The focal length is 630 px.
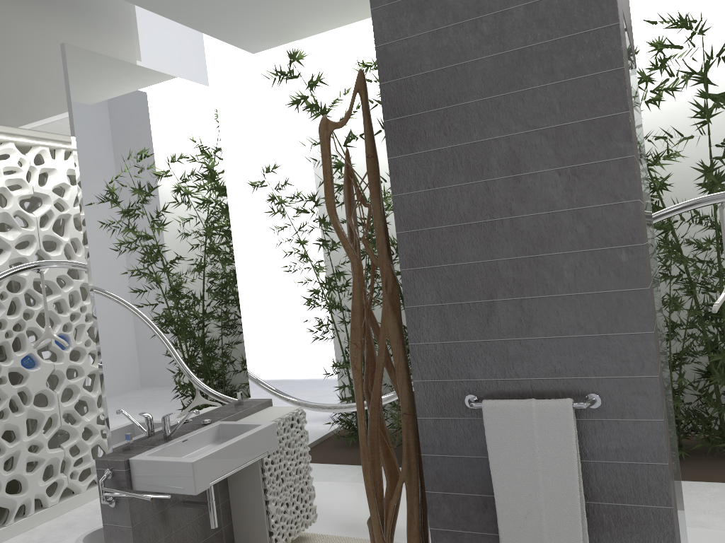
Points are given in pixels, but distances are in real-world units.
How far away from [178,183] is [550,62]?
2323 mm

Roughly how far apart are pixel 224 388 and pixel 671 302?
336 cm

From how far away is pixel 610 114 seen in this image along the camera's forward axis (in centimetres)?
190

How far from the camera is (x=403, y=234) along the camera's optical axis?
2.23 m

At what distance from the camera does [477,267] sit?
6.94 feet

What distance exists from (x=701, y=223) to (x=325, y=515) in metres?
3.63

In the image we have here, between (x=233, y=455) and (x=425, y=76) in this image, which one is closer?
(x=425, y=76)

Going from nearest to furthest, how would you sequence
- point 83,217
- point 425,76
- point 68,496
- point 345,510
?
point 425,76
point 83,217
point 345,510
point 68,496

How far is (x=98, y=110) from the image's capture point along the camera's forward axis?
10.3ft

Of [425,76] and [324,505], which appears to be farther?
[324,505]

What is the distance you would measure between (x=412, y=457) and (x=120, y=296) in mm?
1702

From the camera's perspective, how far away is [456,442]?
219 cm

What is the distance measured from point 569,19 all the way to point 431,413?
1.37m

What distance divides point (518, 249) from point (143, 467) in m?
2.00

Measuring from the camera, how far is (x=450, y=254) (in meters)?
2.15

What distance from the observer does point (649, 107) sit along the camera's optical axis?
18.2 ft

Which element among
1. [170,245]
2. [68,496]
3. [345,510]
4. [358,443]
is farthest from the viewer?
[358,443]

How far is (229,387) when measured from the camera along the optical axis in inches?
151

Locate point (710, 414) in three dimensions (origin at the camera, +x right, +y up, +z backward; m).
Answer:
(2.73, -1.13, -4.93)

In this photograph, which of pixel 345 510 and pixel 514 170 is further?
pixel 345 510

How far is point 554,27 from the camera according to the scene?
1.96 metres

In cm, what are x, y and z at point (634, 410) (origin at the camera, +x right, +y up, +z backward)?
(83, -43, -192)

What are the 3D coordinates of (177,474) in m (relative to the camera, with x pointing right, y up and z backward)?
(-0.83, -0.91, -2.81)
